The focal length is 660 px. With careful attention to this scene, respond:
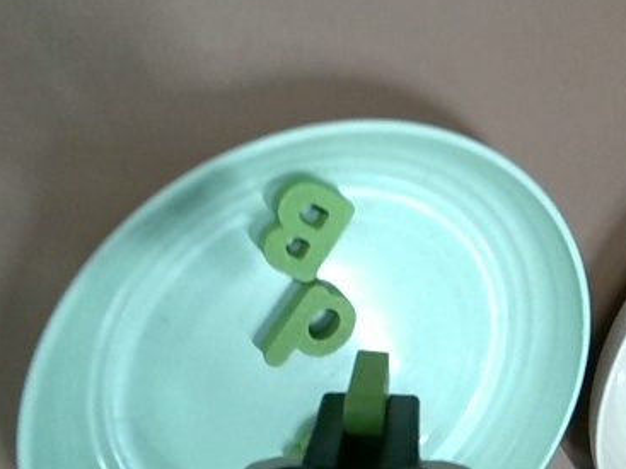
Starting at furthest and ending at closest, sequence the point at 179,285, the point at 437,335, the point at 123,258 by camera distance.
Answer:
the point at 437,335, the point at 179,285, the point at 123,258

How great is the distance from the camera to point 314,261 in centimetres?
22.2

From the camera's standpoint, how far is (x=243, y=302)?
0.227 m

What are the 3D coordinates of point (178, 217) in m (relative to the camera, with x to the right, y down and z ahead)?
(-0.038, -0.005, 0.200)

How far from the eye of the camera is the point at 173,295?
21.8 centimetres

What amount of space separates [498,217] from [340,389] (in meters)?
0.087

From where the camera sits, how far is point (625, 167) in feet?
0.856

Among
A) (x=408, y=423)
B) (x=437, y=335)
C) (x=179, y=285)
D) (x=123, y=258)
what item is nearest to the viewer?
(x=408, y=423)

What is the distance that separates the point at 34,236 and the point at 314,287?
85mm

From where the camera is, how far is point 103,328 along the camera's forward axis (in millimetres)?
207

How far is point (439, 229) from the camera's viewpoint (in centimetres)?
23.7

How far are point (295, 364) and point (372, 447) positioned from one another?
0.098 metres

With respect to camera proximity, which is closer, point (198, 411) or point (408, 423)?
point (408, 423)

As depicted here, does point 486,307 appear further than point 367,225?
Yes

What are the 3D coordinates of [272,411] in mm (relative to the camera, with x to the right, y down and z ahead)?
(-14, 63, 245)

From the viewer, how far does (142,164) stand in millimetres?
207

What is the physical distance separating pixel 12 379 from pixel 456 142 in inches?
6.10

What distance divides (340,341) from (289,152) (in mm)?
74

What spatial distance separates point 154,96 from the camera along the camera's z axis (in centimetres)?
20.1

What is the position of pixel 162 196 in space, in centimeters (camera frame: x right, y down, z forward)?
(-3.9, -1.0, 18.4)

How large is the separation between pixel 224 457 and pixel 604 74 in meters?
0.202

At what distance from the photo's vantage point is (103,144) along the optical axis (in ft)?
0.663
